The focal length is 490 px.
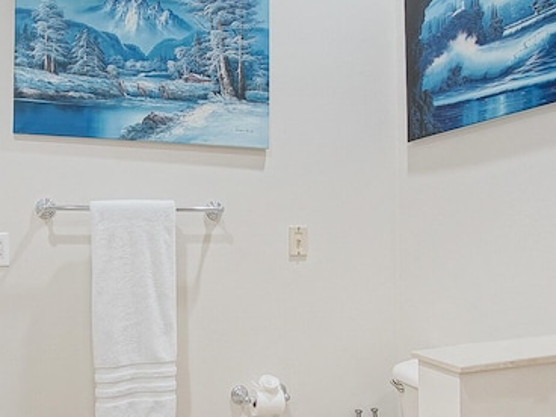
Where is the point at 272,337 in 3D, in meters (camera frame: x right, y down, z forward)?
(-0.03, 0.51, 1.94)

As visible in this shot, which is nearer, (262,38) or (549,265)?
(549,265)

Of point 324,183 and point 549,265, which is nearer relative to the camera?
point 549,265

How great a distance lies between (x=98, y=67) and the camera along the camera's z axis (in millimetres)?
1695

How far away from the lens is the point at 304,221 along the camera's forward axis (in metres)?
2.03

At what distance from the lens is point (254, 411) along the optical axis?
176 centimetres

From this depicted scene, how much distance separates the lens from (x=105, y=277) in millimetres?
1560

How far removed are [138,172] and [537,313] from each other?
1.37m

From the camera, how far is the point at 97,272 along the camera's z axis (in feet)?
5.10

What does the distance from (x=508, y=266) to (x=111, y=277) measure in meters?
1.30

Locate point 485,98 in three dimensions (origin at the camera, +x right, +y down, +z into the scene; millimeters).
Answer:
(681, -364, 1799)

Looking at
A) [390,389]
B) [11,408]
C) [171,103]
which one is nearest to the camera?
[11,408]

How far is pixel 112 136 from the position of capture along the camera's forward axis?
5.58ft

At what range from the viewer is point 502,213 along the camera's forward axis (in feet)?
5.73

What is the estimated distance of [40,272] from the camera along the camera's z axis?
159cm

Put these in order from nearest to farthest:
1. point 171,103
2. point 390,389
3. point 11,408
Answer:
1. point 11,408
2. point 171,103
3. point 390,389

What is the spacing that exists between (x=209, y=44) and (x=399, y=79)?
844mm

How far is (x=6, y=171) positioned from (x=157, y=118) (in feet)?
1.84

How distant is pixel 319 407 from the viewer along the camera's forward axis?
200cm

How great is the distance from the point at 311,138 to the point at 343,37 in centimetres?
46

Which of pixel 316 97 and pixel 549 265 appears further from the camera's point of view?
pixel 316 97

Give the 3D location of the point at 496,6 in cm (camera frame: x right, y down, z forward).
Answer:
(70, -66, 177)

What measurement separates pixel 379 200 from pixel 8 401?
1636 mm
